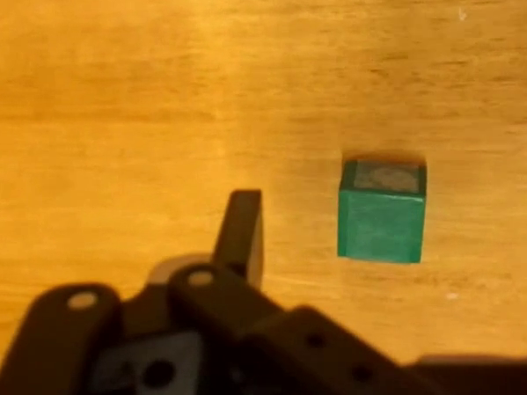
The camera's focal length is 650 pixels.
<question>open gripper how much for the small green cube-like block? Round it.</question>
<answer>Somewhere near 3 cm.</answer>
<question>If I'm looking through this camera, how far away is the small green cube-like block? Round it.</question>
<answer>25 cm from the camera.</answer>
